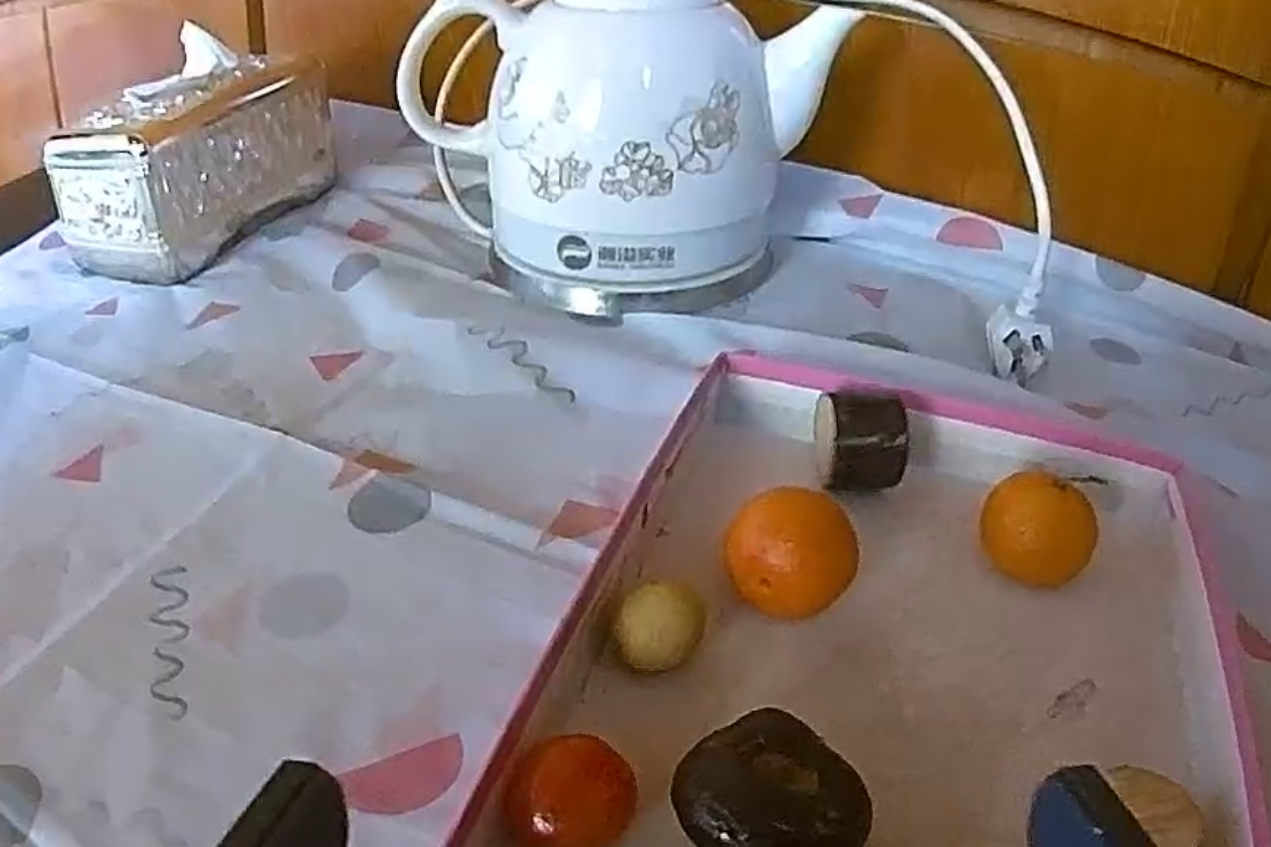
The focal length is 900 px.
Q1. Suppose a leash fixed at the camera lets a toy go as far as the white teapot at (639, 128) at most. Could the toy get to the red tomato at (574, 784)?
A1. yes

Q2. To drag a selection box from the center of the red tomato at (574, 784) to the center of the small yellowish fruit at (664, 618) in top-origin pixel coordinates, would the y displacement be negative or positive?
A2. negative

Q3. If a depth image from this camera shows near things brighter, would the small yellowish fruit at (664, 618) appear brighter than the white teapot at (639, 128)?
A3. yes

